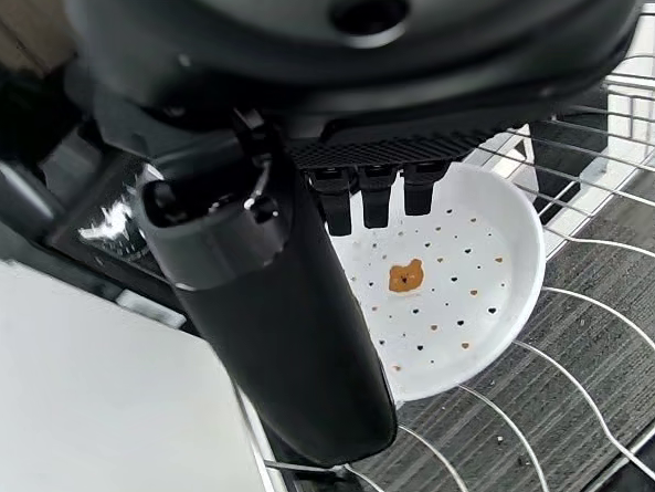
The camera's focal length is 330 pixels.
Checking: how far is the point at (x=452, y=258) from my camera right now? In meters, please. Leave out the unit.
0.297
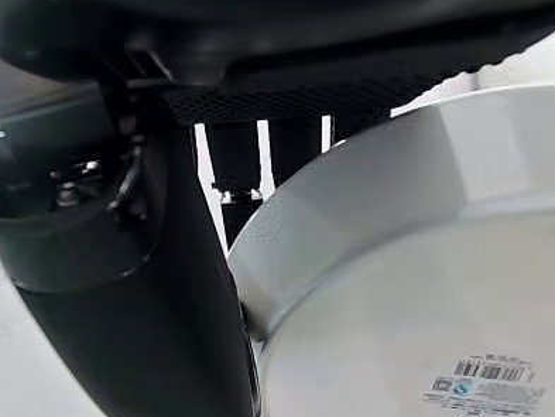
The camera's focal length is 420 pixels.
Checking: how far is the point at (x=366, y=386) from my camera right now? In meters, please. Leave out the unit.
0.119
